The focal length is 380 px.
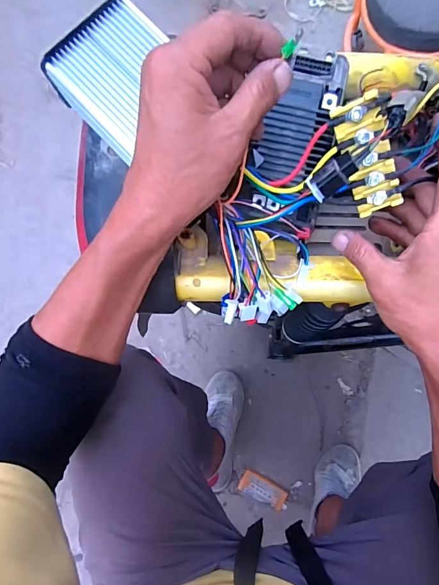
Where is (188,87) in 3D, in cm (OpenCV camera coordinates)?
(-1.5, -11.7, 24.7)

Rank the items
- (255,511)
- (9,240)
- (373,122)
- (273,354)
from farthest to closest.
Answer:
1. (9,240)
2. (255,511)
3. (273,354)
4. (373,122)

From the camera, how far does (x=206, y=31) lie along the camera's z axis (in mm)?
247

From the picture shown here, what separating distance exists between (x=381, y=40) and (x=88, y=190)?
808mm

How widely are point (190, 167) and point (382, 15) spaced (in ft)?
2.808

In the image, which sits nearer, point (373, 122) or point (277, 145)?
point (373, 122)

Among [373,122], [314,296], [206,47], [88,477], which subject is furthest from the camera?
[88,477]

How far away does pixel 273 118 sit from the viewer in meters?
0.366

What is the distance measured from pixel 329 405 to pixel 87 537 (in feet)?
1.984

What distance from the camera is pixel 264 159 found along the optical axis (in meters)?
0.372

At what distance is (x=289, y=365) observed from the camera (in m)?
0.892

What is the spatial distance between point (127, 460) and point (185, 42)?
378 mm

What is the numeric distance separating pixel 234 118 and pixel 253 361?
702mm

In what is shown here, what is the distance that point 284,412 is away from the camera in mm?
866

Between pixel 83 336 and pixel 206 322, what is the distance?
662 mm

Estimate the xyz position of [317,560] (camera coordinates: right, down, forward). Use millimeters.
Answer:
(131, 363, 447)

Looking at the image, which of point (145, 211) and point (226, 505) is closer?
point (145, 211)

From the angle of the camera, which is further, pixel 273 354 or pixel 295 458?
pixel 295 458

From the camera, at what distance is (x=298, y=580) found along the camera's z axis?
42.5 cm

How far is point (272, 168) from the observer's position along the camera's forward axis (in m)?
0.373

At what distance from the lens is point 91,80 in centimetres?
37.8

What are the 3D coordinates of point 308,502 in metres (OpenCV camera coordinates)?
(0.205, 0.485, 0.784)

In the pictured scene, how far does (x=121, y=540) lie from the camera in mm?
413
